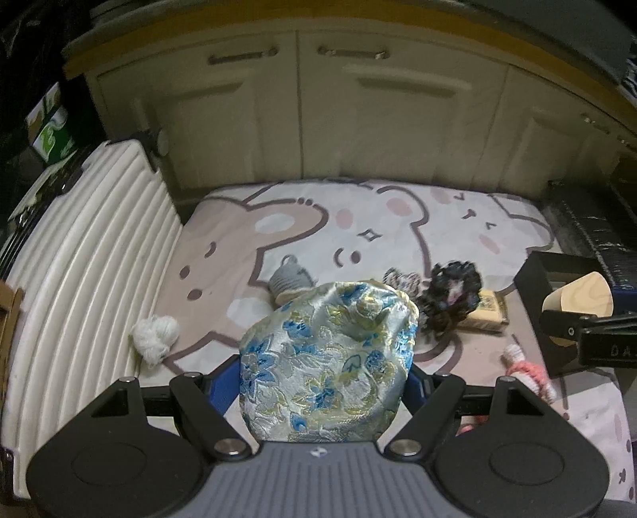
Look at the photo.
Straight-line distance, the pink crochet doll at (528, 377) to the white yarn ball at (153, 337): 44 cm.
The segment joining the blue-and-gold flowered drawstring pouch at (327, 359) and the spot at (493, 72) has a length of 53 cm.
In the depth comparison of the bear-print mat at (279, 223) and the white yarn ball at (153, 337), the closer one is the white yarn ball.
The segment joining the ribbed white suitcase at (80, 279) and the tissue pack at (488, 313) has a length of 48 cm.
